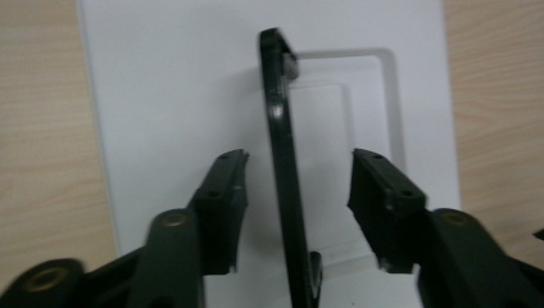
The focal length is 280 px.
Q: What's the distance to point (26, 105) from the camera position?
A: 22.4 cm
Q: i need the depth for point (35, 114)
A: 22.5 cm
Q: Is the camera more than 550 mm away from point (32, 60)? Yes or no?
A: no
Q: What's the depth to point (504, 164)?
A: 33.2 cm
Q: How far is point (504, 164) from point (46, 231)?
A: 48.4 cm
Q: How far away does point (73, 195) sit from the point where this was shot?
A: 23.2 cm
